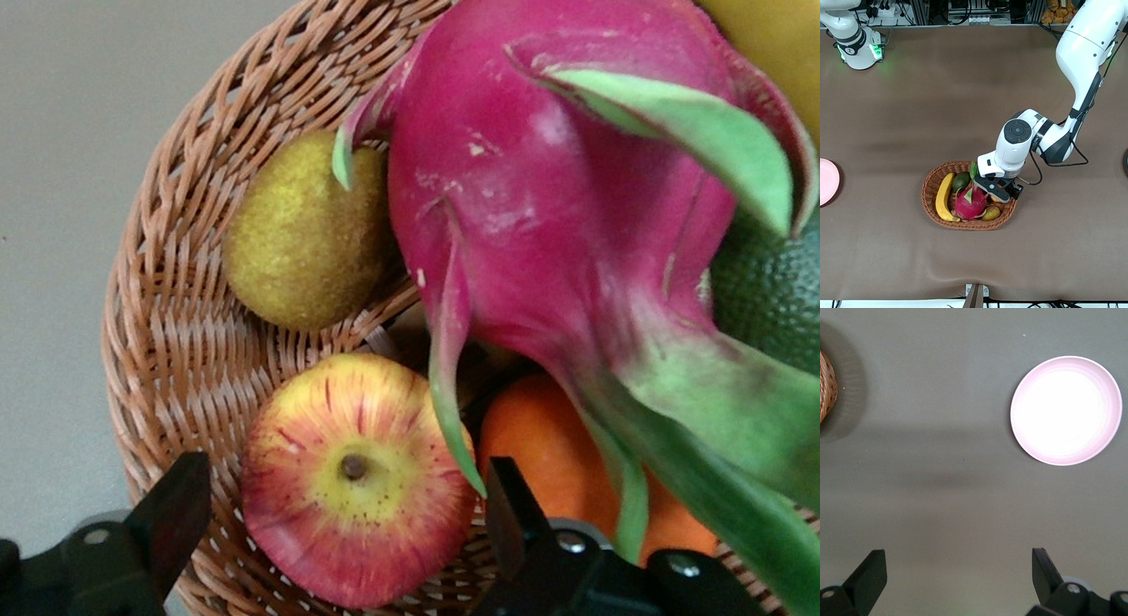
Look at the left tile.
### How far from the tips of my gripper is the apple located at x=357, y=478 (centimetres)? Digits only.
2.0

